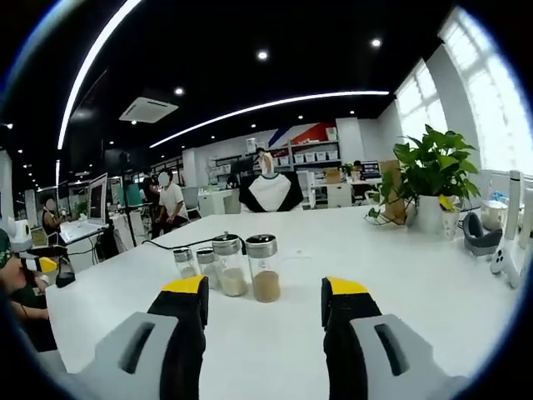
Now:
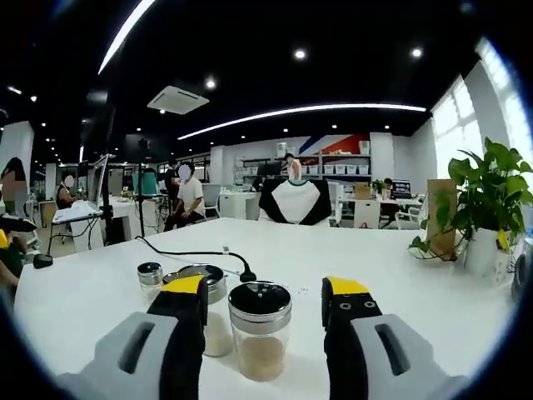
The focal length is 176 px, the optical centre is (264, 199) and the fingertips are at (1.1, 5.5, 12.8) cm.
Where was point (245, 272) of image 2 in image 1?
[243, 248]
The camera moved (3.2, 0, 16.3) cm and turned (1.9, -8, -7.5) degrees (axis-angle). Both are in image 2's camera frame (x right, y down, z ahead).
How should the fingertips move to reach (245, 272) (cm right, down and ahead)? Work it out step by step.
Match in image 1: (243, 248)
Lens distortion: too large to triangulate
Depth ≈ 35.8 cm
Right of the camera ≈ -4.2 cm
Down from the camera ≈ 15.9 cm
Offset = (right, down, depth) - fingertips = (-4.2, 15.9, 35.8) - (1.1, 5.5, 12.8) = (-5.3, 10.4, 23.0) cm
Would the fingertips close on that exact spot? no
